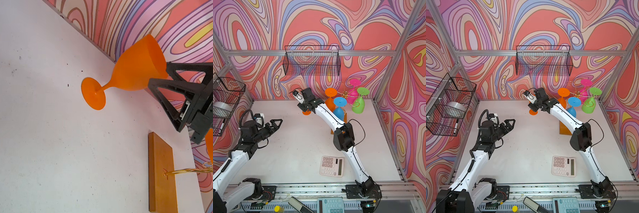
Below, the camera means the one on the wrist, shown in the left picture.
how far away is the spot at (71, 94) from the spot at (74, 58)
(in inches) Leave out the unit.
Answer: 3.6
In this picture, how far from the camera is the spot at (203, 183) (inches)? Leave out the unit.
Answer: 30.8
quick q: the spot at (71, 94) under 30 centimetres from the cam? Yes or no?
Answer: no
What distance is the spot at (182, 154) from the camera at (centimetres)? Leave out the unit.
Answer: 70.4
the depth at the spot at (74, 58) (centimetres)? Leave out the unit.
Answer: 43.4
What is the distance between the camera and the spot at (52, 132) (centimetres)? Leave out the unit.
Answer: 32.0
